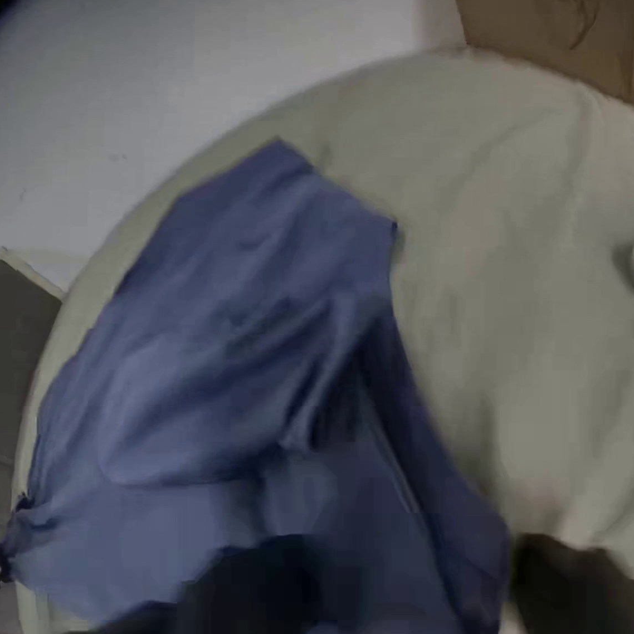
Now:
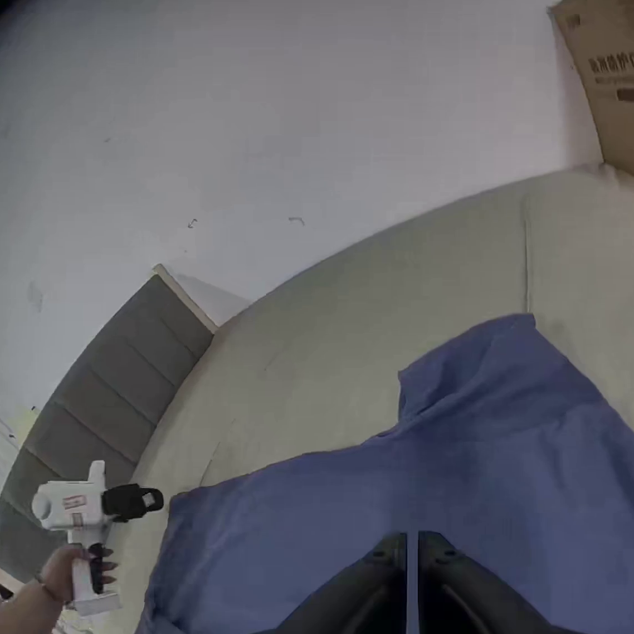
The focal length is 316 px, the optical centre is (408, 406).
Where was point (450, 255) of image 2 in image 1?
[241, 154]
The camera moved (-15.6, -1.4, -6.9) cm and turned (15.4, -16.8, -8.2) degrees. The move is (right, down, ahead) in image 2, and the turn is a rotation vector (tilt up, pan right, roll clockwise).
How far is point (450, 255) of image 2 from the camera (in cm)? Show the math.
Same point in image 1: (241, 154)
Lens distortion: too large to triangulate
Estimated depth ≈ 53.0 cm
